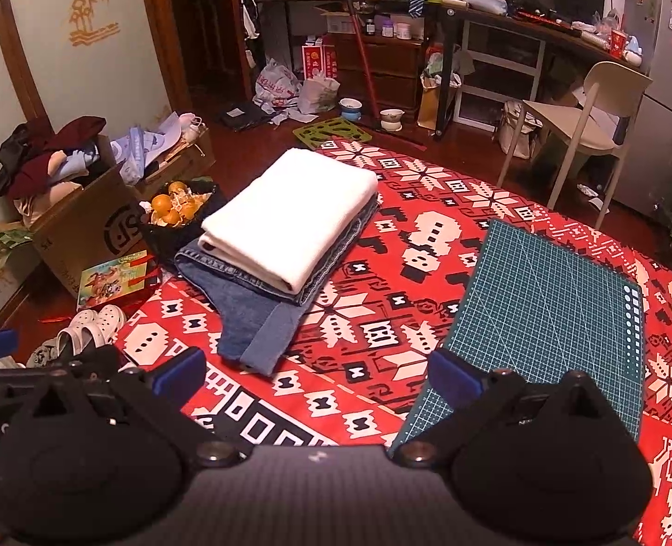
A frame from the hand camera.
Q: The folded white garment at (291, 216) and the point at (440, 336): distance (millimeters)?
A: 225 mm
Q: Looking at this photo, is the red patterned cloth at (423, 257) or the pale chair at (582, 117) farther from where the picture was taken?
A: the pale chair
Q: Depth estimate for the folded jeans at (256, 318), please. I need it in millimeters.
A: 373 mm
